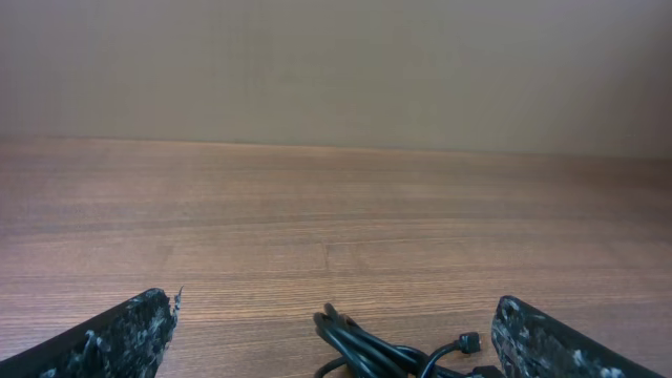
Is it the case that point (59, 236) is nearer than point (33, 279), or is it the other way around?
point (33, 279)

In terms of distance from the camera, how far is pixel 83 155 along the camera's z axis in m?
0.509

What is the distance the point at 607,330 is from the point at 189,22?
2.102ft

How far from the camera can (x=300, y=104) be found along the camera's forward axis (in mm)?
593

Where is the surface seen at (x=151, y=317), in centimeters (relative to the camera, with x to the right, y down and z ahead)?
(-4.7, 3.2, 8.6)

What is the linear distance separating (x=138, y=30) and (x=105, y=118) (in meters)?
0.157

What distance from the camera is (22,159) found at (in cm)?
48.1

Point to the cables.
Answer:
(394, 352)

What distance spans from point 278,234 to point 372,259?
112mm

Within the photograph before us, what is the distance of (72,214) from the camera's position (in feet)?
1.271

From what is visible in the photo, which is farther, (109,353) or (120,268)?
(120,268)

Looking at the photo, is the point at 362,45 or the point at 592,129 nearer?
the point at 362,45

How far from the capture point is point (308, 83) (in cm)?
57.7

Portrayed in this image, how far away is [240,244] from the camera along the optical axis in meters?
0.375

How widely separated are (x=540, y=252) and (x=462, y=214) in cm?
10.5

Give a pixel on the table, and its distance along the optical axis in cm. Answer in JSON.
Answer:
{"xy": [336, 226], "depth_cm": 42.3}

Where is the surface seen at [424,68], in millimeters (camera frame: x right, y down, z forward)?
(153, -211, 592)

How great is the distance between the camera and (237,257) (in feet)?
1.170

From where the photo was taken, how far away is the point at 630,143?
74.0 centimetres
